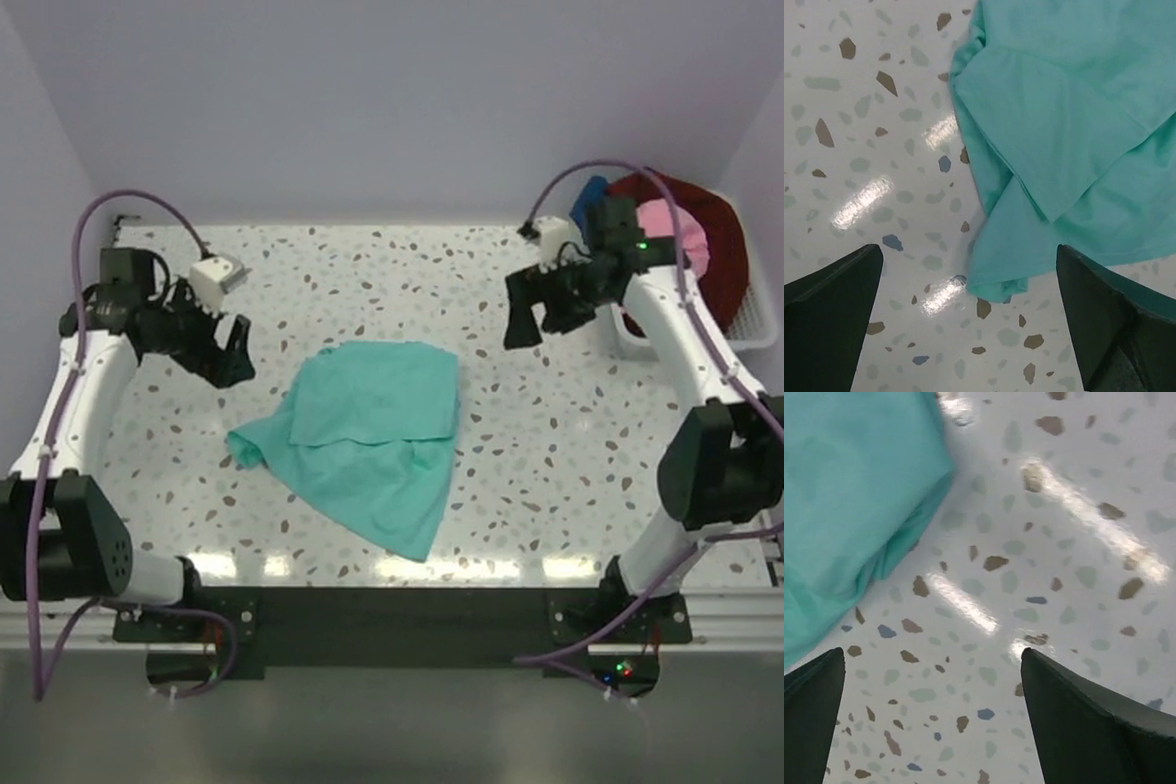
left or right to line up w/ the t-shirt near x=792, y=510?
left
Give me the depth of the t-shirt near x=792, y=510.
30.2 centimeters
